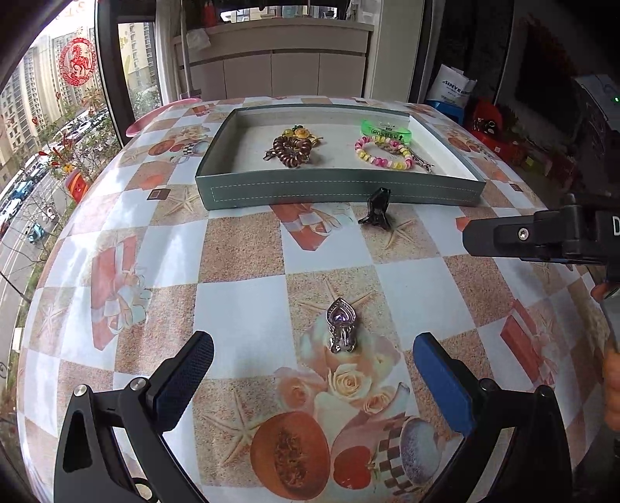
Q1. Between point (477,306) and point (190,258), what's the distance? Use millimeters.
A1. 225 mm

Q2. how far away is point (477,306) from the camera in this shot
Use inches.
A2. 5.9 in

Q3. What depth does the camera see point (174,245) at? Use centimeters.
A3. 17.3 cm

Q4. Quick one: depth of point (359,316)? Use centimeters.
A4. 14.6 cm

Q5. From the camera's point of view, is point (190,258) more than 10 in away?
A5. no

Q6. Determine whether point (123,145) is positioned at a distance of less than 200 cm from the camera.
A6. yes

